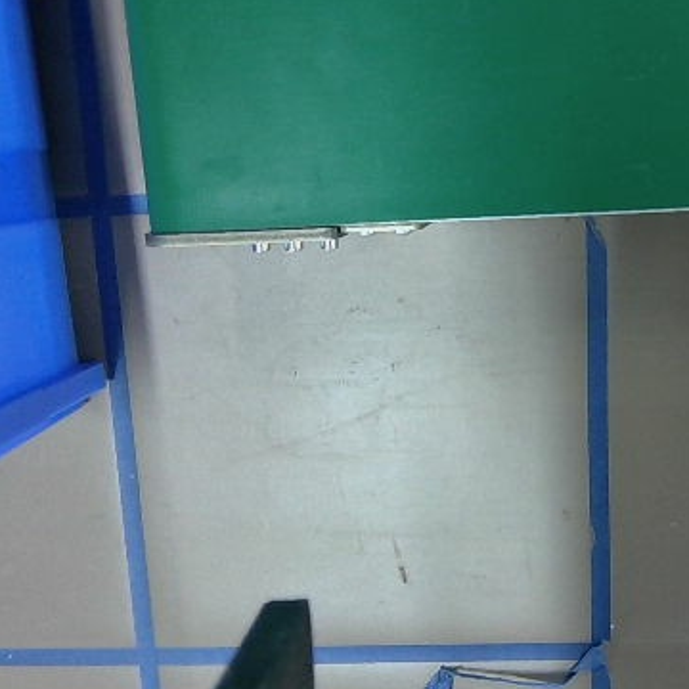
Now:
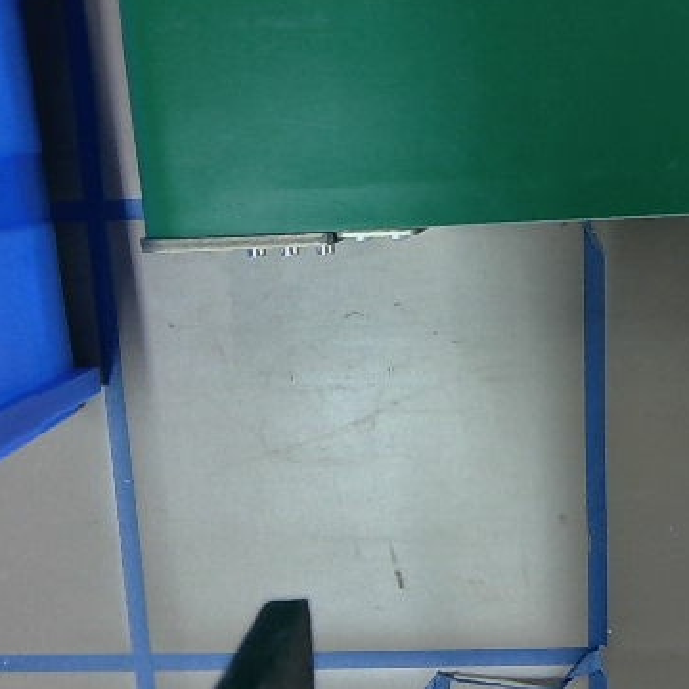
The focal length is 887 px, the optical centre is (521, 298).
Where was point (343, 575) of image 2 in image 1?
[346, 570]
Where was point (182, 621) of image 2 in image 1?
[186, 615]
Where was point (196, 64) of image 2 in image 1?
[199, 59]
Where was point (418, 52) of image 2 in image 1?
[420, 47]
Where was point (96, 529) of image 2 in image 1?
[101, 523]
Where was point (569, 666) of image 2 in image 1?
[572, 661]
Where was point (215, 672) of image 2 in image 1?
[218, 668]
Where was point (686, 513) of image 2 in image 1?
[688, 509]
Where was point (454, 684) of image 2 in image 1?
[457, 678]
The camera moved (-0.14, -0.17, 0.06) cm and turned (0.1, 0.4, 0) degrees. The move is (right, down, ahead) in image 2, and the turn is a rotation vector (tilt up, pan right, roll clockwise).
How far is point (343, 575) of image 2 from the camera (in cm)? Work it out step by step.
Same point in image 1: (346, 570)
Lens distortion: small
With the camera's turn undone = (346, 570) rotated by (-0.1, -0.4, 0) degrees = (339, 572)
Disparity in x = 339 - 343 = -4 px, too small to triangulate
Estimated depth ≈ 45.6 cm
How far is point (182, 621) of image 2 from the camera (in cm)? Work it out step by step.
Same point in image 1: (186, 615)
Lens distortion: small
With the camera's turn undone = (186, 615) rotated by (-0.1, -0.4, 0) degrees = (179, 618)
Disparity in x = 179 - 182 = -3 px, too small to triangulate
Estimated depth ≈ 46.2 cm
